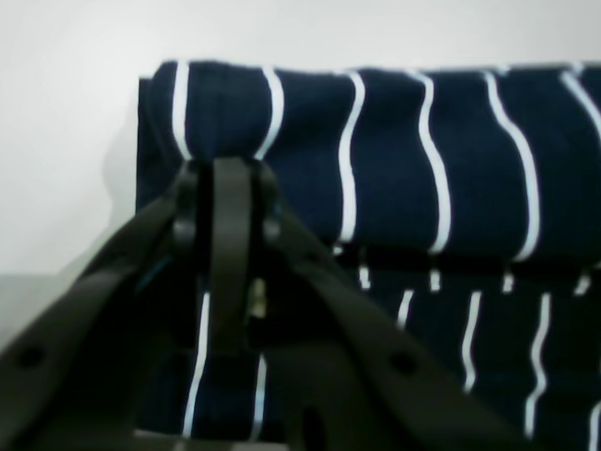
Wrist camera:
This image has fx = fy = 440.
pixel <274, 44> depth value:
17.5 centimeters.
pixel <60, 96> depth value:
16.5 centimeters.
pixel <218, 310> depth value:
9.8 centimeters.
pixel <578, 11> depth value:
19.0 centimeters.
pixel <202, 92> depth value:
14.2 centimeters.
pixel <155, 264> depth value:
8.3 centimeters.
